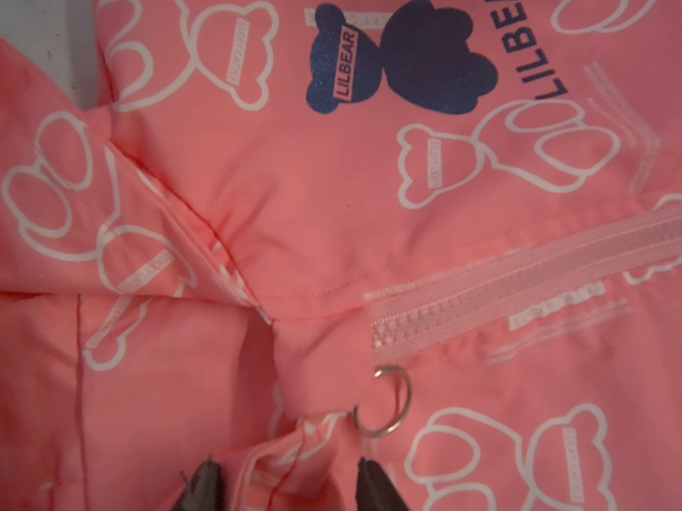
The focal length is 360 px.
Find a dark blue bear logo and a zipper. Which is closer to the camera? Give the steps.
Dark blue bear logo: pixel (440, 75), depth: about 13.4 cm
Zipper: pixel (419, 313), depth: about 11.1 cm
Compare the depths: 11.1 < 13.4
Closer to the camera: zipper
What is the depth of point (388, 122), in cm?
12.8
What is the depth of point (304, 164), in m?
0.120
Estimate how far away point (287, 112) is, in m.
0.126
